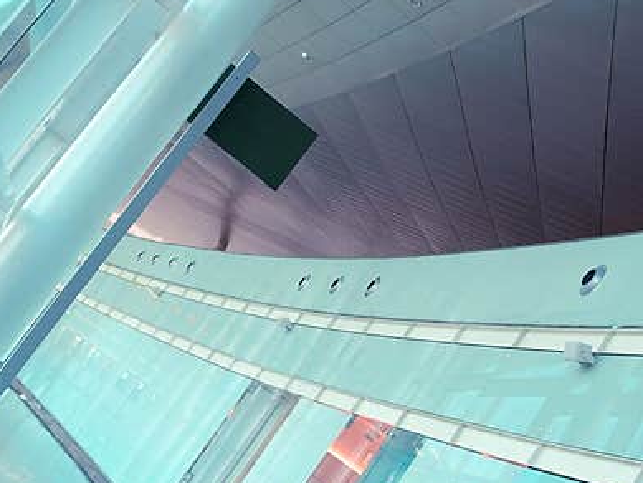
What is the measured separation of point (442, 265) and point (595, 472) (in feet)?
15.9

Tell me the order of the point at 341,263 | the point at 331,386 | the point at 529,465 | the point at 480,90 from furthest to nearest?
1. the point at 480,90
2. the point at 341,263
3. the point at 331,386
4. the point at 529,465

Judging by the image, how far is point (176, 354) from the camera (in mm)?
21019

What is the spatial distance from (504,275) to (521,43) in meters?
6.29

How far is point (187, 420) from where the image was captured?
16.8 metres

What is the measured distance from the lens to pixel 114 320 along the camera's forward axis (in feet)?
96.5

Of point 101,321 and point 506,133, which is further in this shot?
point 101,321

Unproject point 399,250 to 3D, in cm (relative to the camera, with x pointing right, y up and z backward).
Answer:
(213, -25, -3116)

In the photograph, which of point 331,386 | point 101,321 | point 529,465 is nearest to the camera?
point 529,465

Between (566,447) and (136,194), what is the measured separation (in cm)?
371

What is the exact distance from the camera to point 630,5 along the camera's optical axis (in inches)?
505

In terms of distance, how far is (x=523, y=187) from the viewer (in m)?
19.6

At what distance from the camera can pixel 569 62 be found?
14.8m

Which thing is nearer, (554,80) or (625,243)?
(625,243)

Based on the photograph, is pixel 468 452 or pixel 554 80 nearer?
pixel 468 452

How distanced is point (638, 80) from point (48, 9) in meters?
7.57

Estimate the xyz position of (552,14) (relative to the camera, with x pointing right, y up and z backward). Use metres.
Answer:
(2.88, 2.83, -14.04)

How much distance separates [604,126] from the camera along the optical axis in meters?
15.8

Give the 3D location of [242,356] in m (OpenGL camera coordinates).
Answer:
(-1.12, -1.65, -16.65)

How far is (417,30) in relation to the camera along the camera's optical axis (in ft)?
54.9

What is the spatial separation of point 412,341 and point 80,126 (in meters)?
6.01

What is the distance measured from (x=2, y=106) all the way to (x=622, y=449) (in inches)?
260

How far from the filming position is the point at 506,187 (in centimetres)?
2017
